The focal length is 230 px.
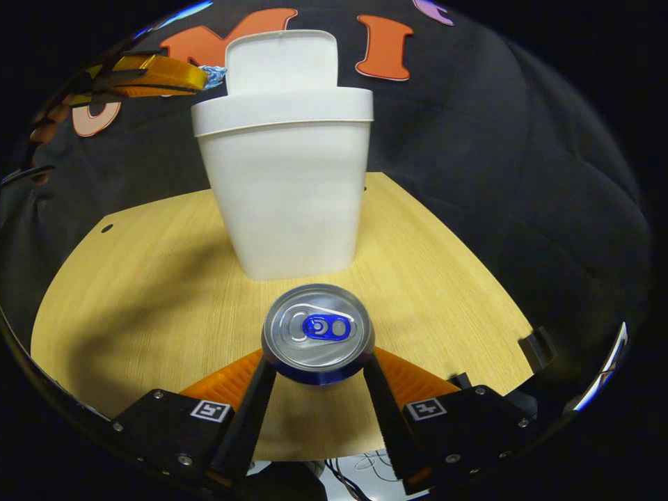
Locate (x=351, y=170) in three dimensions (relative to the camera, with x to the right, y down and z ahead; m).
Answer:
(0.019, -0.090, 0.211)

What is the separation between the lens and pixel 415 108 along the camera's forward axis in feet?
1.665

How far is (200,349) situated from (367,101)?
33.2 centimetres

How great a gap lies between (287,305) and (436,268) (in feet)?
0.841

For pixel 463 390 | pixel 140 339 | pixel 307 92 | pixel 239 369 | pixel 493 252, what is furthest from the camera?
pixel 493 252

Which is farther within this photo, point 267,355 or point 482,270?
point 482,270

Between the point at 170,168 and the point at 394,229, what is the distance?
0.678 m

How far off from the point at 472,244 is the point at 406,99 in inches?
22.22

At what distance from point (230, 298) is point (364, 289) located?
17.0 centimetres

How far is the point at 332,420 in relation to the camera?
137 mm

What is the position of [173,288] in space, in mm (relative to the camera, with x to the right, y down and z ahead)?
(-238, 63, 267)

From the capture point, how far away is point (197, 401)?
5.9 centimetres

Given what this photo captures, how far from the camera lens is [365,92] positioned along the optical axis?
15.4 cm

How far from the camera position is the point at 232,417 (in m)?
0.058

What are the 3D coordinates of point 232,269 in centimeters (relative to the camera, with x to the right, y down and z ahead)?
(-14.9, 3.2, 30.6)

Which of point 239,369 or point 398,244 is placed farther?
point 398,244

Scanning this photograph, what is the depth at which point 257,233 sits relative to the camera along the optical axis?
0.777 ft

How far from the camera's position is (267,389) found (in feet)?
0.323

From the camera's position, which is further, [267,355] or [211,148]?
[211,148]

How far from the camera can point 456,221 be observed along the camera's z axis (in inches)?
26.63

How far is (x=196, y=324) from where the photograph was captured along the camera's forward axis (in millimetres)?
219

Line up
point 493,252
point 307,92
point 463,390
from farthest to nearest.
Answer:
point 493,252 → point 307,92 → point 463,390

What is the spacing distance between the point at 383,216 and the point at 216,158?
32.7 cm
